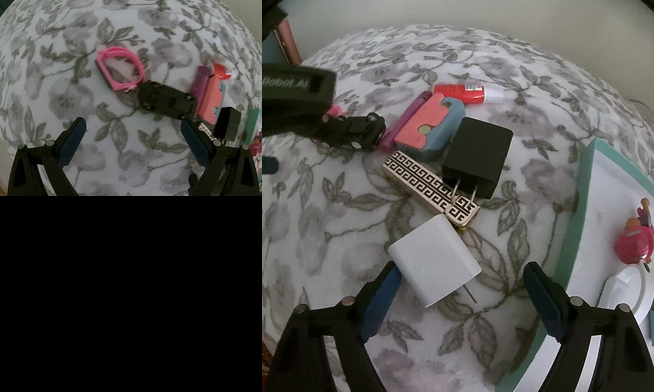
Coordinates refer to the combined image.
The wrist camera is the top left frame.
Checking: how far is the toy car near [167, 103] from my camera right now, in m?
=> 0.130 m
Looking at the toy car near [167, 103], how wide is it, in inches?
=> 1.3 in
